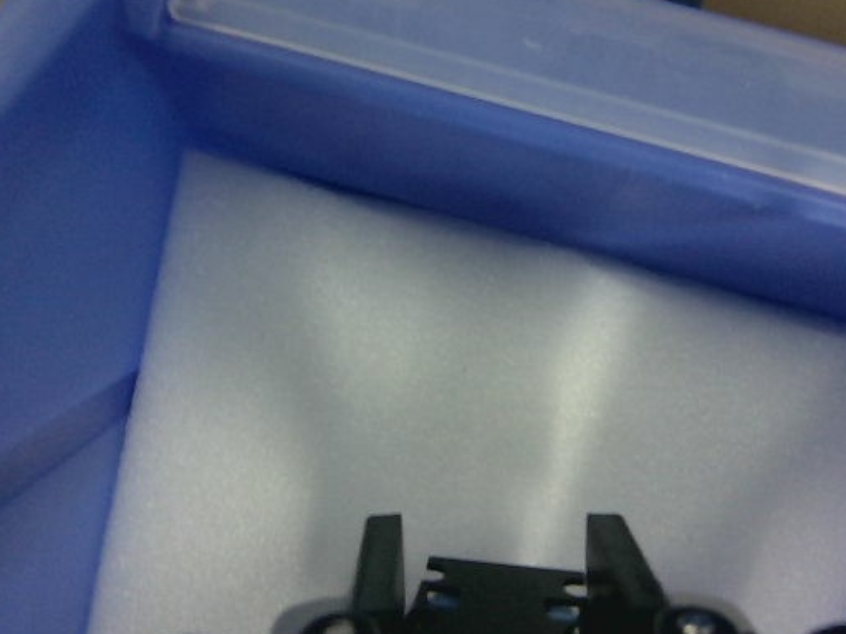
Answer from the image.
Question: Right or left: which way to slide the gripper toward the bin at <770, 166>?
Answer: right

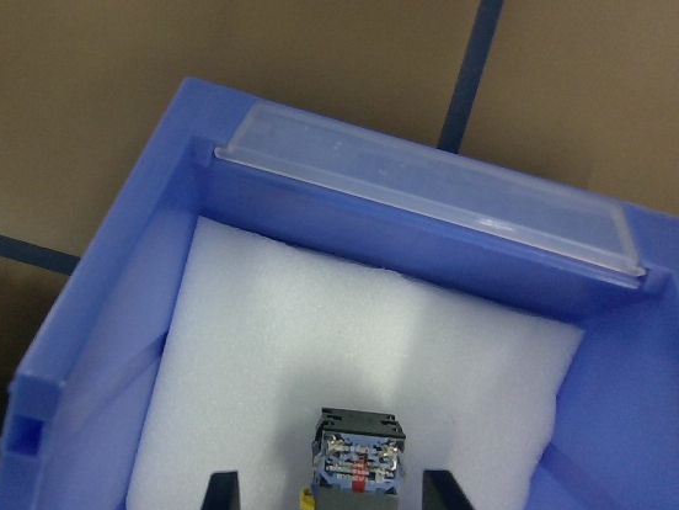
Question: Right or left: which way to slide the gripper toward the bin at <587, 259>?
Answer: right

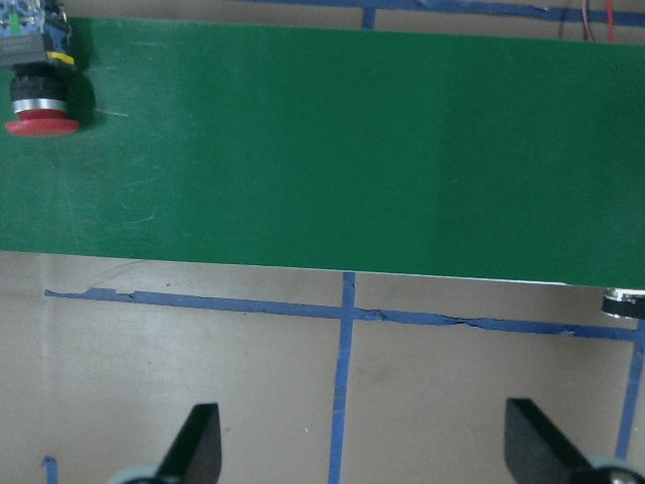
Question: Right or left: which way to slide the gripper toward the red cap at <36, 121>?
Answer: left

